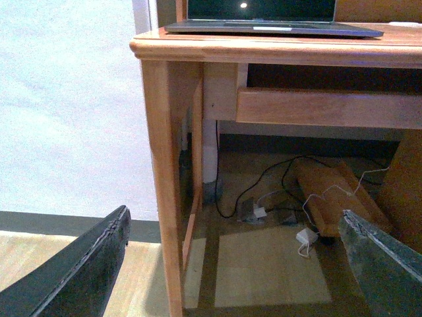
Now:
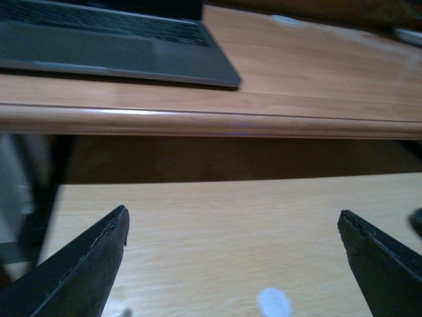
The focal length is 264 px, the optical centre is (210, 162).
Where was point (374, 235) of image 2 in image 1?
on the gripper
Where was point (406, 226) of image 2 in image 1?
out of view
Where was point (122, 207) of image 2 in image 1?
on the gripper
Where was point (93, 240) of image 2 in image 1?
on the gripper
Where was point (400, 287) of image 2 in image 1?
on the gripper
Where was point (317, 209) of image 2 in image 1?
out of view
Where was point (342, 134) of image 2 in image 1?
out of view
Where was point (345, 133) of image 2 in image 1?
out of view
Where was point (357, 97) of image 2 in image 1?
out of view
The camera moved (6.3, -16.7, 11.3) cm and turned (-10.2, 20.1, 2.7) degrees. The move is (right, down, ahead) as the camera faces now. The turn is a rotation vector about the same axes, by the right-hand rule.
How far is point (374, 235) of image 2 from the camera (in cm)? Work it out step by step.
In image 1: it moves with the camera, so can't triangulate
Depth by eye: about 8.3 cm
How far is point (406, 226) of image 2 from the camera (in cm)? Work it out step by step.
In image 1: out of view, so can't triangulate
Depth by eye: about 28.5 cm
